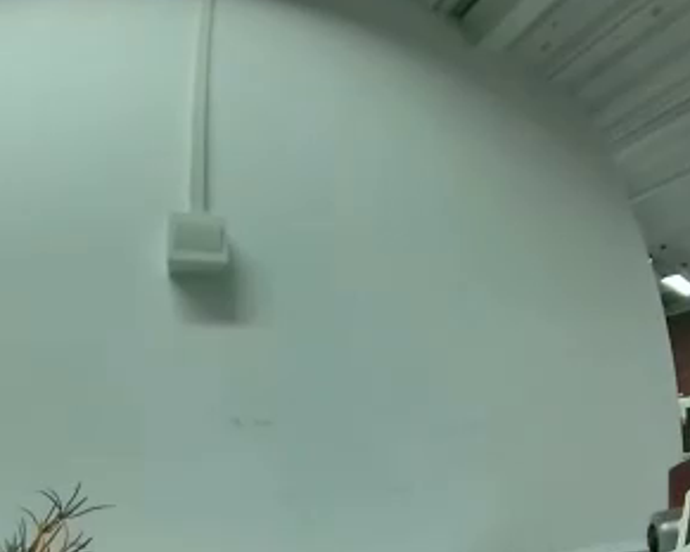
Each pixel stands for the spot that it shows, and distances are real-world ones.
### The spot at pixel (x=375, y=209) from the spot at pixel (x=216, y=408), distance? Roughly is fine.
roughly 486 mm

### The spot at pixel (x=103, y=508) from the spot at pixel (x=205, y=133), distance? Roughly is fine.
roughly 630 mm

### The spot at pixel (x=79, y=325) from the spot at pixel (x=193, y=84), distance? Roughly is fine.
roughly 520 mm

### what depth is the spot at pixel (x=216, y=408) at
Roughly is fine.
roughly 452 mm

### Camera-to-spot at pixel (x=610, y=181) range? Roughly is fine.
roughly 1596 mm

### Is the gap between the camera and the spot at pixel (x=193, y=84) smaller than 300 mm?
no

### Please report the distance between the lens and the spot at pixel (x=79, y=325). Roughly is fine.
roughly 416 mm

